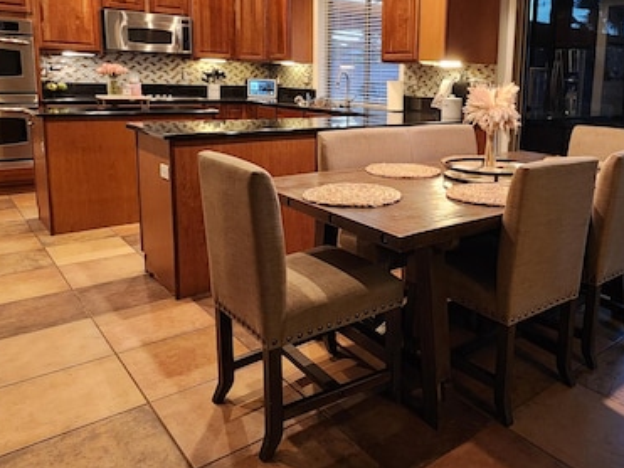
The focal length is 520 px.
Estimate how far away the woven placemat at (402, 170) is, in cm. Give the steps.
Edge pixels: (365, 170), (441, 171)
Physical size ≈ 35.5 cm
Apparent size = √((441 − 365)² + (171 − 170)²) = 76 px
Distance = focal length × physical size ÷ apparent size = 520 × 35.5 ÷ 76 = 242.9 cm
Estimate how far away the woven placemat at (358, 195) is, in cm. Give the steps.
Edge pixels: (302, 195), (401, 195)
Physical size ≈ 36.9 cm
Apparent size = 401 − 302 = 99 px
Distance = focal length × physical size ÷ apparent size = 520 × 36.9 ÷ 99 = 193.8 cm
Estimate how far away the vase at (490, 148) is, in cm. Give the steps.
Edge pixels: (489, 129), (489, 170)
Physical size ≈ 18.6 cm
Apparent size = 170 − 129 = 41 px
Distance = focal length × physical size ÷ apparent size = 520 × 18.6 ÷ 41 = 235.9 cm
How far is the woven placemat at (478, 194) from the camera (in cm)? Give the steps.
Edge pixels: (446, 194), (508, 194)
Physical size ≈ 23.9 cm
Apparent size = 508 − 446 = 62 px
Distance = focal length × physical size ÷ apparent size = 520 × 23.9 ÷ 62 = 200.5 cm
